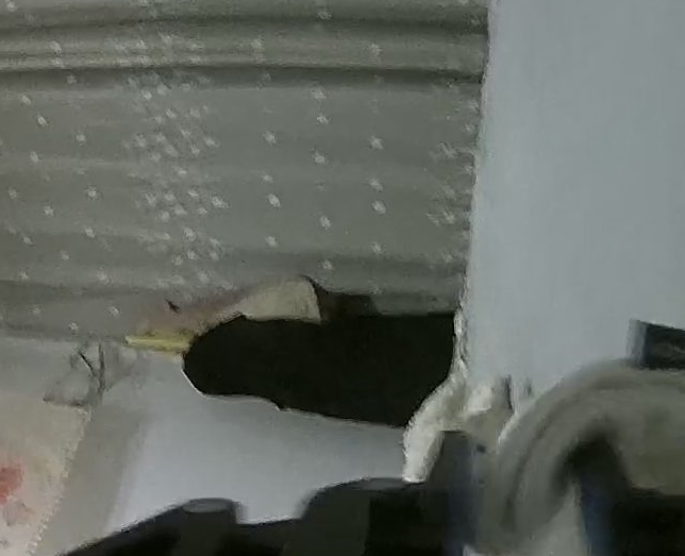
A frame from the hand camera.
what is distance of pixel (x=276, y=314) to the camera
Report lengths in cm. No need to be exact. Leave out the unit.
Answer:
285
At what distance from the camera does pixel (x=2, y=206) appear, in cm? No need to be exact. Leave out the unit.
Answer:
287
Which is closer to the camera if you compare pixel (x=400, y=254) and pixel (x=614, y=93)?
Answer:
pixel (x=614, y=93)
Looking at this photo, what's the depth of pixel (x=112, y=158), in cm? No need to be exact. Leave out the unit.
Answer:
270
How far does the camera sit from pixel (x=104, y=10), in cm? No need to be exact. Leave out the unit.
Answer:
242
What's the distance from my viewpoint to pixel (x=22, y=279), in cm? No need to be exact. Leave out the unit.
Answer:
305
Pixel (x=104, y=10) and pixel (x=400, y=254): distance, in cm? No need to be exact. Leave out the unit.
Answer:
132
